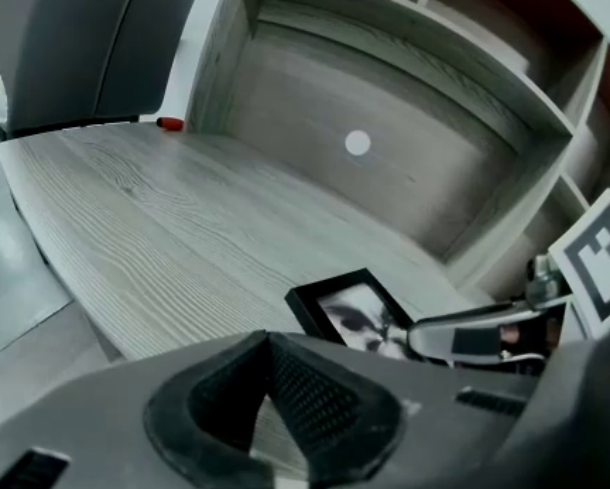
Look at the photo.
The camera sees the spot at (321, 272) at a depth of 21.6 cm.
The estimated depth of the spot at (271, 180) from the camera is 34.2 cm.
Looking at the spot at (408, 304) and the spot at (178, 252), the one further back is the spot at (408, 304).
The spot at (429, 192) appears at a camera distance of 41.8 cm.
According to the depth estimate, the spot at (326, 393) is 6.9 cm from the camera.
